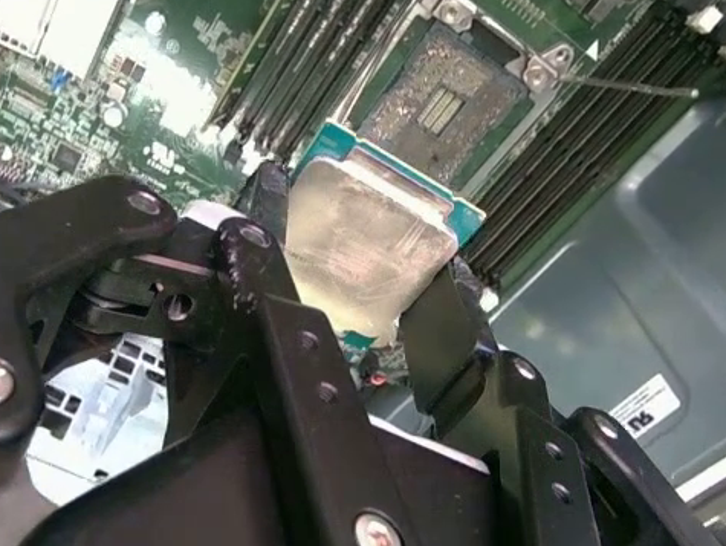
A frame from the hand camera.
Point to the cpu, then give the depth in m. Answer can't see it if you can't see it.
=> x=367, y=245, 0.15m
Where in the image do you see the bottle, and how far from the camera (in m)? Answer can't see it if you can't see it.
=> can't see it
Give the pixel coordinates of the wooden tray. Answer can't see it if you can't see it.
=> can't see it
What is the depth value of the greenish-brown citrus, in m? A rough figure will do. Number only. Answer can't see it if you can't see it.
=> can't see it
